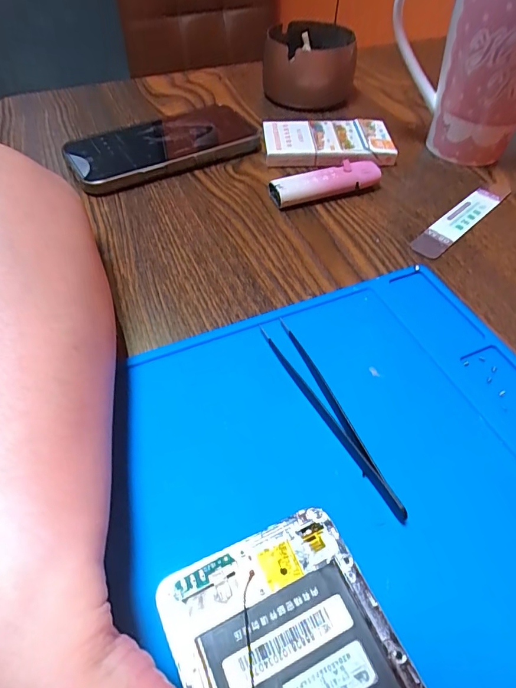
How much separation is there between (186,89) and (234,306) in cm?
31.5

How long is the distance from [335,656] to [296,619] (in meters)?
0.016

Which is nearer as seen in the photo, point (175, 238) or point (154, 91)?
point (175, 238)

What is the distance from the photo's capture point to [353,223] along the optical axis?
305mm

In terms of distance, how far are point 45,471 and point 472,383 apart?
0.196 meters

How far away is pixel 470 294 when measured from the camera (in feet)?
0.860

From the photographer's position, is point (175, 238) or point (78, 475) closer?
point (78, 475)

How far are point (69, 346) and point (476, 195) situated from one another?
0.307 m

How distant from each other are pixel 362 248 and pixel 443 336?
84 mm

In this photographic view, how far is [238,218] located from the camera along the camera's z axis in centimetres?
30.8

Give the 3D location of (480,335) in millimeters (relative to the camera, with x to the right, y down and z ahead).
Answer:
(122, -5, 236)

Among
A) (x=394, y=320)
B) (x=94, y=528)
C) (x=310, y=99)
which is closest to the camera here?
(x=94, y=528)

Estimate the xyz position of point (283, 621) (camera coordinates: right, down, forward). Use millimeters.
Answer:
(9, 97, 149)

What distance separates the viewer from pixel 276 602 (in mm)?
153

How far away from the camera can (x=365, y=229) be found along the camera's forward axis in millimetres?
299

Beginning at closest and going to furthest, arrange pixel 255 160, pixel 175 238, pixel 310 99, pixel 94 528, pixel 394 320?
pixel 94 528, pixel 394 320, pixel 175 238, pixel 255 160, pixel 310 99

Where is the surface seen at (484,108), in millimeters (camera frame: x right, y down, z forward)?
(168, -175, 320)

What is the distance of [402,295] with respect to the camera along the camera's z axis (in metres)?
0.256

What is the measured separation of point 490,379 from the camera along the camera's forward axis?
8.68 inches

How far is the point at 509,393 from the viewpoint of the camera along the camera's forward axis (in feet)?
0.705

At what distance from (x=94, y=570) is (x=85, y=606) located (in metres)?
0.012

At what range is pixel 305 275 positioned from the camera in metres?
0.269

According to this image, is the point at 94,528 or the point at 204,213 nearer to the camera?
the point at 94,528
